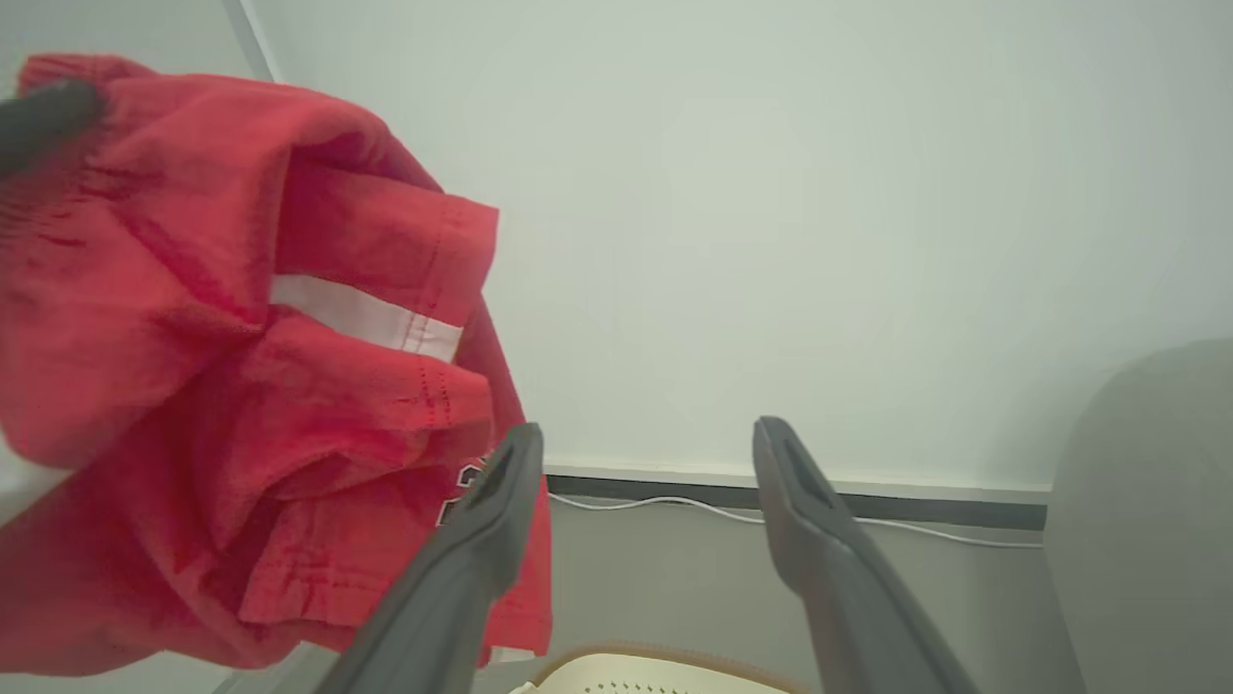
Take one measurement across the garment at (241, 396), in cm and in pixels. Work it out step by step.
Real size ≈ 17.5 cm
Edges: (241, 80), (241, 666)
Apparent size = 666 - 80 = 586 px
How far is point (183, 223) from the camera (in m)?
0.129
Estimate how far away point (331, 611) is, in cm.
16.9
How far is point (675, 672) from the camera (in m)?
0.478
